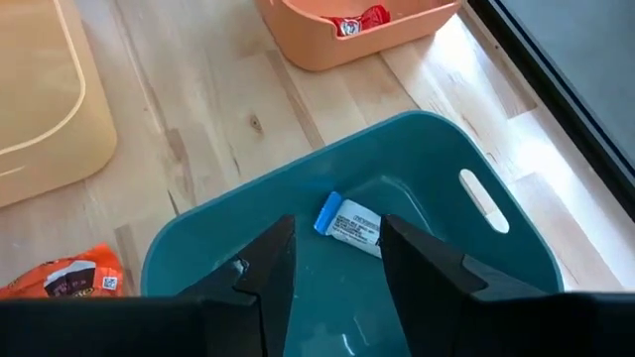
How far is the teal basket @ (436,158) from me, looking through this camera? (in inches)
8.8
does the gripper's pointing line pass within 1.3 inches of the teal basket @ (436,158)
Reply YES or NO.
NO.
